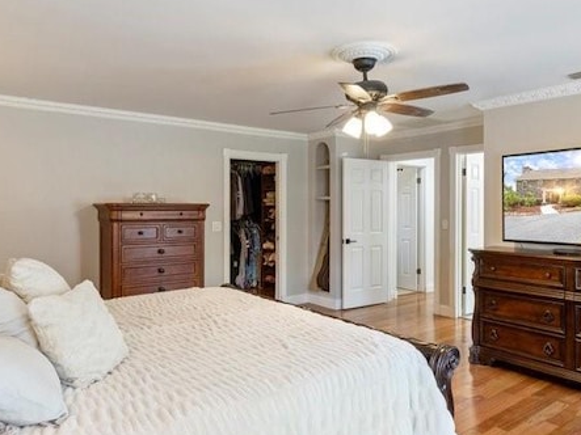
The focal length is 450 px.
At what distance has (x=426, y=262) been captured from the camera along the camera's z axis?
718 centimetres

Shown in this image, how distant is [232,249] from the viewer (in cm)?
632

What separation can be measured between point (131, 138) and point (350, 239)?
2.88 metres

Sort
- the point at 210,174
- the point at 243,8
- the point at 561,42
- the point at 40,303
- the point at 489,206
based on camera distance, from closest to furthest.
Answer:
the point at 40,303
the point at 243,8
the point at 561,42
the point at 489,206
the point at 210,174

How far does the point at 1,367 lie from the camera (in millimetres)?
1234

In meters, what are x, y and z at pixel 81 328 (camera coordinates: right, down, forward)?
(-0.75, 0.40, 1.63)

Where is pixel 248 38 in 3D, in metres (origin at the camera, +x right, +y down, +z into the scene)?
(-0.25, -1.07, 2.71)

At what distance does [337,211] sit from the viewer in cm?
586

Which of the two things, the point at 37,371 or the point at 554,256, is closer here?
the point at 37,371

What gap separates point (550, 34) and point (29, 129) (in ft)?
14.0

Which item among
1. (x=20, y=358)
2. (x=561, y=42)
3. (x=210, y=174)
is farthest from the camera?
(x=210, y=174)

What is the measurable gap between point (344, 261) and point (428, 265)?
6.80ft

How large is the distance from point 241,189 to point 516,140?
3421 millimetres

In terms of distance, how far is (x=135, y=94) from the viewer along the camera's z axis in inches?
159

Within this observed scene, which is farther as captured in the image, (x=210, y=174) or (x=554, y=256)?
(x=210, y=174)

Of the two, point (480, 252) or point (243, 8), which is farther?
point (480, 252)

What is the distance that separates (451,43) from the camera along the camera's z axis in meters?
2.80

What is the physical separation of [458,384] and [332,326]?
1.85m

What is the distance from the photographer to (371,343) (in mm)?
1911

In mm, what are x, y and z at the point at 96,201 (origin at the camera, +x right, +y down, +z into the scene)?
(-1985, -166, 4624)

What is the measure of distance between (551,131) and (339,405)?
3.37 m

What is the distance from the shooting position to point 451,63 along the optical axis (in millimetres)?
3170

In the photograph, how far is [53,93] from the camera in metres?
3.98
